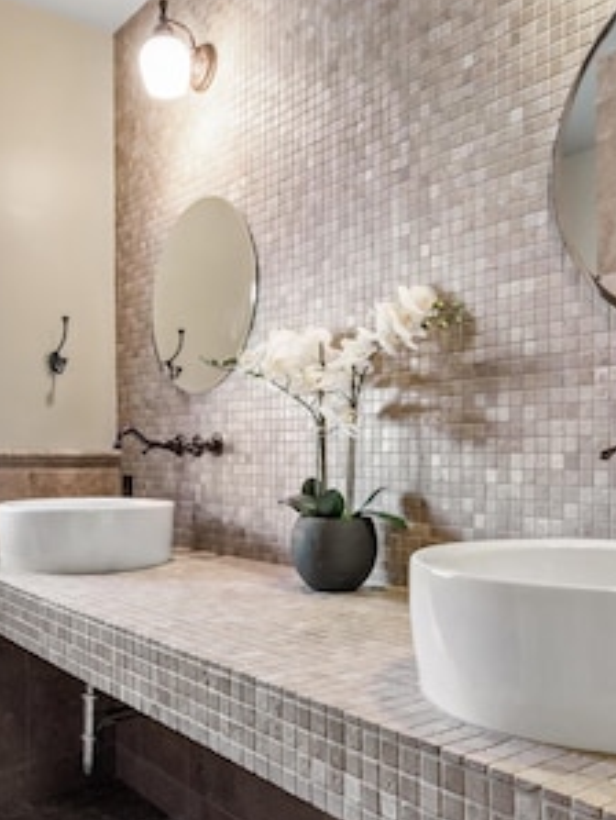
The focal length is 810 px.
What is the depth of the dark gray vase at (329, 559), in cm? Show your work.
Endpoints: (291, 553), (378, 553)
Actual size ≈ 17.3 cm
Size in the image = 378 − 291 = 87 px
Depth = focal length × actual size / size in the image = 810 × 17.3 / 87 = 161.1 cm
